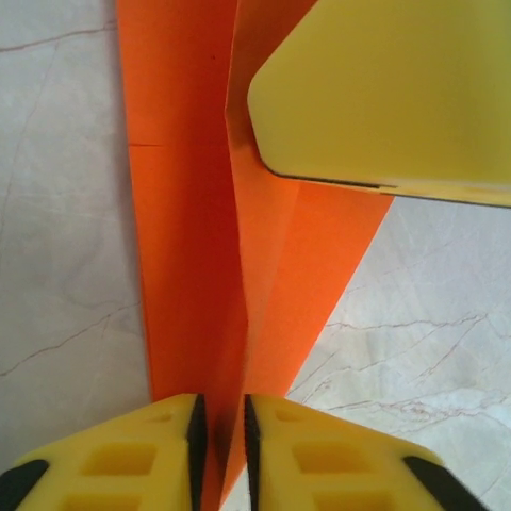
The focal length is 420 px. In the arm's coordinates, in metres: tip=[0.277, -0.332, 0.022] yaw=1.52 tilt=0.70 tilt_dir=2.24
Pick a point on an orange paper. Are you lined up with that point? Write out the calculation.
Orange paper: at (250, 254)
Where the gripper would land if lowered vertically: (212, 408)
Offset right in the picture ≈ 0.010 m
Offset up in the picture ≈ 0.036 m
Picture right, in the arm's axes = (cos(yaw), sin(yaw)) = (cos(1.52), sin(1.52)) = (0.051, 0.999)
Picture up, in the arm's axes = (-sin(yaw), cos(yaw)) = (-0.999, 0.051)
Move = offset right × picture right + offset up × picture up = 0.010 × (0.051, 0.999) + 0.036 × (-0.999, 0.051) = (-0.035, 0.012) m
New position = tip + move = (0.277, -0.332) + (-0.035, 0.012) = (0.242, -0.320) m
Length of the move = √((-0.035)² + 0.012²) = 0.037 m
Lined up (within 0.02 m)? 0.037 ≥ 0.02, so no
